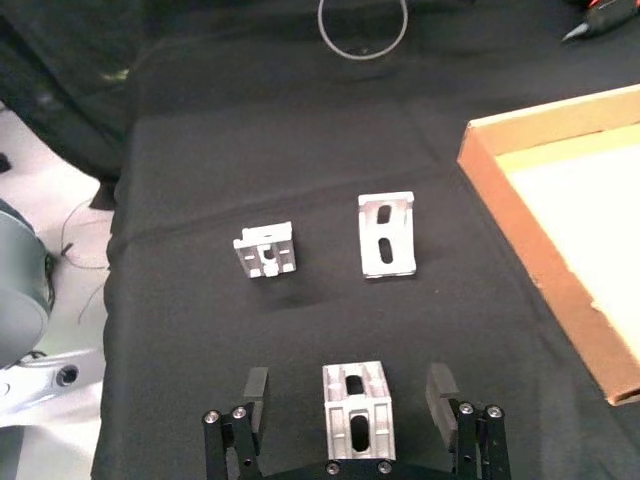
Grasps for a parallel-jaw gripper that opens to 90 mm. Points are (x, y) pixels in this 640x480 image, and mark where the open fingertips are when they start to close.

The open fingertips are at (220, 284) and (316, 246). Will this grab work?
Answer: Yes

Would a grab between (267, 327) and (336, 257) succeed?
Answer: No

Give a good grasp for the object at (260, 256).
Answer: [[231, 261], [308, 267]]

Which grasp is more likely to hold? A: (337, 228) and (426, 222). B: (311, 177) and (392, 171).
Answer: A

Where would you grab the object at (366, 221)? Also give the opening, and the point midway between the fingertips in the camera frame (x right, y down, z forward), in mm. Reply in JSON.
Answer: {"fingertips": [[332, 223], [438, 250]], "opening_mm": 74, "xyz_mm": [45, -3, 272]}

